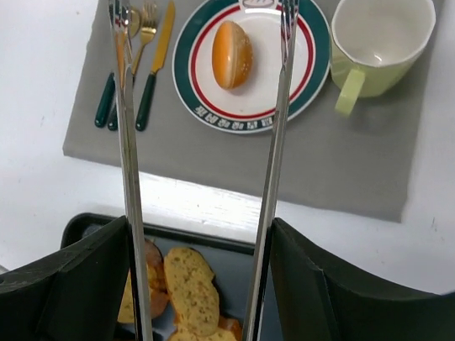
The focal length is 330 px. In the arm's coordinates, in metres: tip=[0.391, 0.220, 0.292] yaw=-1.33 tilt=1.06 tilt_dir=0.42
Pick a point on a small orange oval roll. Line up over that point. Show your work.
Small orange oval roll: at (232, 46)
Spot straight below the gripper: (273, 233)
Gap right in the picture ≈ -0.034 m
Gap up in the picture ≈ 0.212 m
Picture right, in the arm's axes = (cos(yaw), sin(yaw)) = (cos(-1.33), sin(-1.33)) = (0.238, -0.971)
Picture up, in the arm's axes = (-sin(yaw), cos(yaw)) = (0.971, 0.238)
Move = gap right · picture right + gap up · picture up = -0.034 · (0.238, -0.971) + 0.212 · (0.971, 0.238) = (0.198, 0.083) m
Target = tip + move = (0.391, 0.220) + (0.198, 0.083) = (0.589, 0.303) m
Length of the move = √(0.198² + 0.083²) = 0.215 m
Lined up already (within 0.02 m)? 0.215 ≥ 0.02, so no
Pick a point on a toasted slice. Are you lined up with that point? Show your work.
Toasted slice: at (193, 293)
Spot straight below the gripper: (273, 233)
Gap right in the picture ≈ -0.091 m
Gap up in the picture ≈ -0.070 m
Picture right, in the arm's axes = (cos(yaw), sin(yaw)) = (cos(-1.33), sin(-1.33)) = (0.238, -0.971)
Picture up, in the arm's axes = (-sin(yaw), cos(yaw)) = (0.971, 0.238)
Move = gap right · picture right + gap up · picture up = -0.091 · (0.238, -0.971) + (-0.070) · (0.971, 0.238) = (-0.090, 0.072) m
Target = tip + move = (0.391, 0.220) + (-0.090, 0.072) = (0.301, 0.292) m
Length of the move = √((-0.090)² + 0.072²) = 0.115 m
Lined up (within 0.02 m)? 0.115 ≥ 0.02, so no
